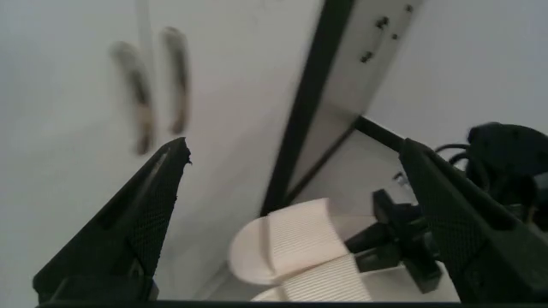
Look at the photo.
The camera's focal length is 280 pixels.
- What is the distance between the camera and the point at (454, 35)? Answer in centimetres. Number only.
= 92.2
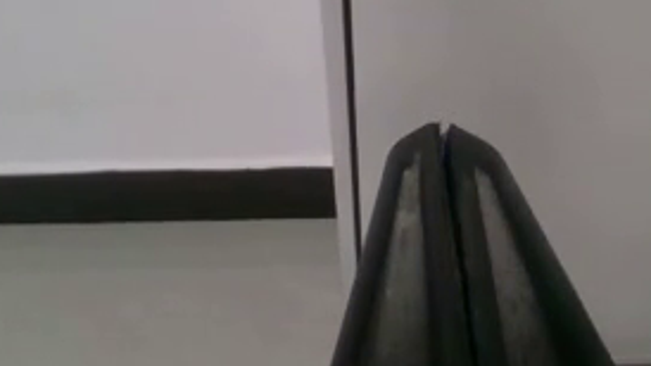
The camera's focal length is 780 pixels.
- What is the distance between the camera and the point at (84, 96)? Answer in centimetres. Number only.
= 57.7
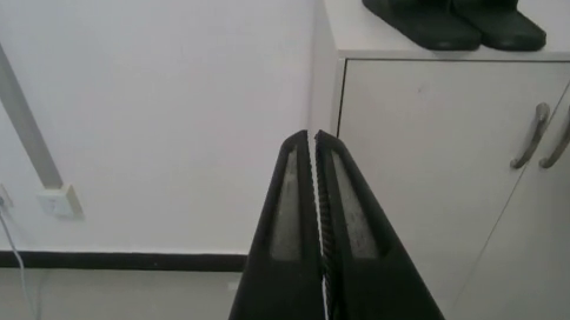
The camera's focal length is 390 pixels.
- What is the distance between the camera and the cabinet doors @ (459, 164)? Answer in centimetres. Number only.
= 38.1
